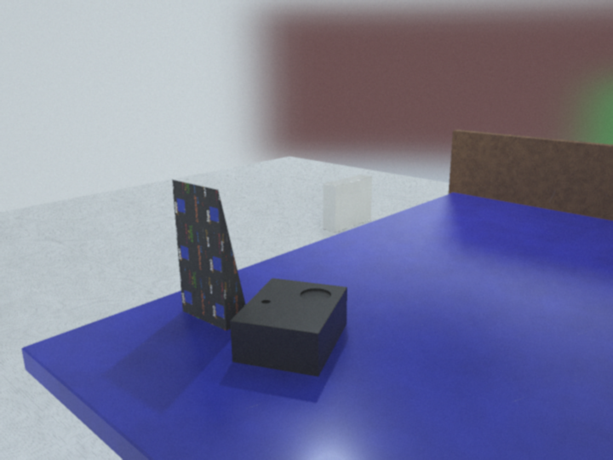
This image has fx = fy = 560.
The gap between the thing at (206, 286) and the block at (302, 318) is 0.02 m.
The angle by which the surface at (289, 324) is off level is 0 deg.
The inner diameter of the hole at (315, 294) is 0.03 m.
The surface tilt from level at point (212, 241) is 90 deg.
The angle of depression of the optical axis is 18 deg.
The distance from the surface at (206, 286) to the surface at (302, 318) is 0.14 m.
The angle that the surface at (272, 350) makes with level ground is 90 deg.
